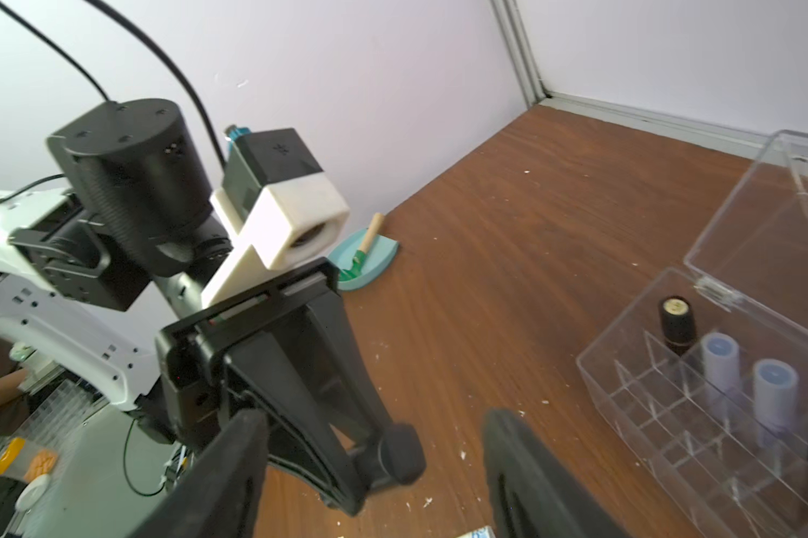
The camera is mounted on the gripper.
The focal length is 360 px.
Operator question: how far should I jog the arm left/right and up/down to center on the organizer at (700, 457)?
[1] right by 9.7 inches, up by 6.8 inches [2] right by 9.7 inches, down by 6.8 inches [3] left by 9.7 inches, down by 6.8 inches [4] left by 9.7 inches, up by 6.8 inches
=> 2
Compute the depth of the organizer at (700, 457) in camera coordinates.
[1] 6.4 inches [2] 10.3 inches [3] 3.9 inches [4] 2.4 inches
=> 2
